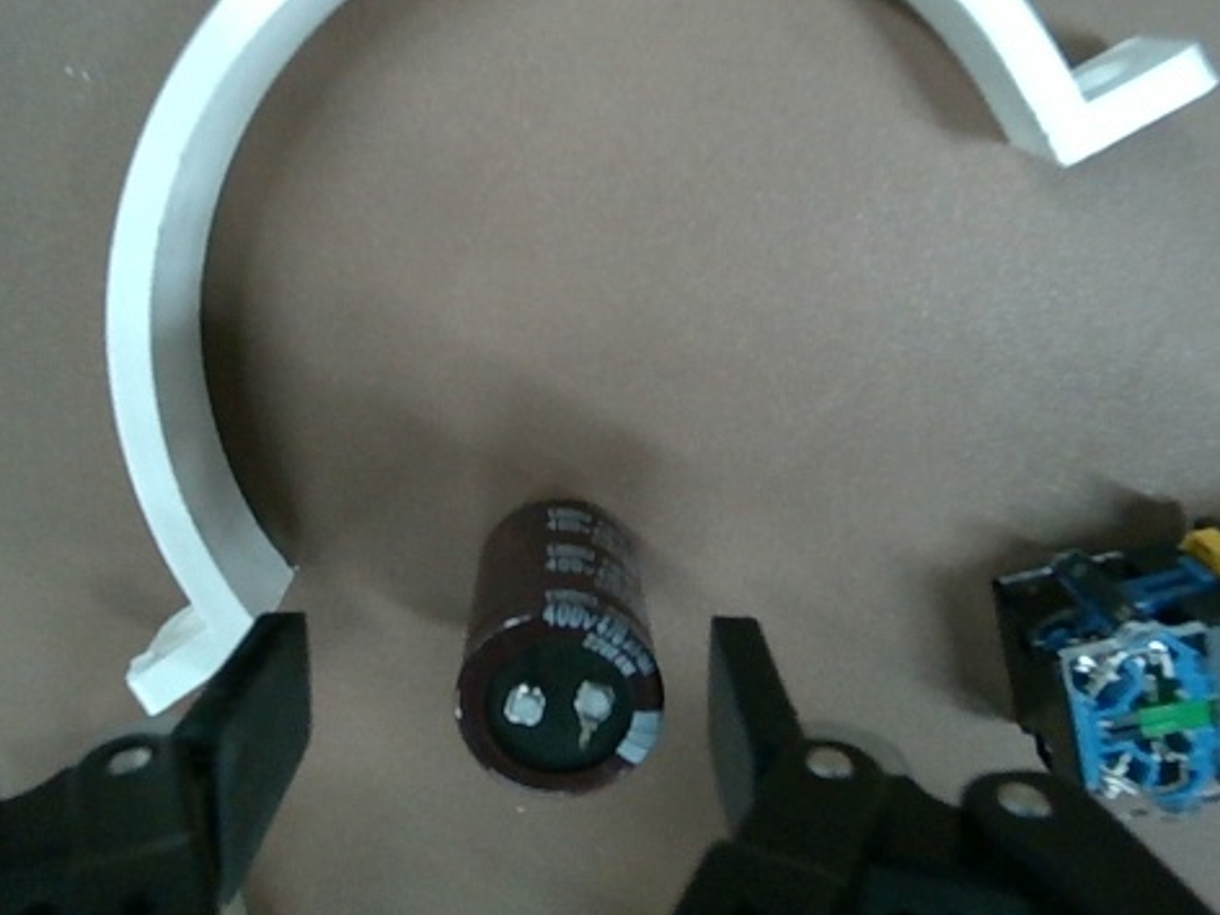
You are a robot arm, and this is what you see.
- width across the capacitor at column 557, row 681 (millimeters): 25
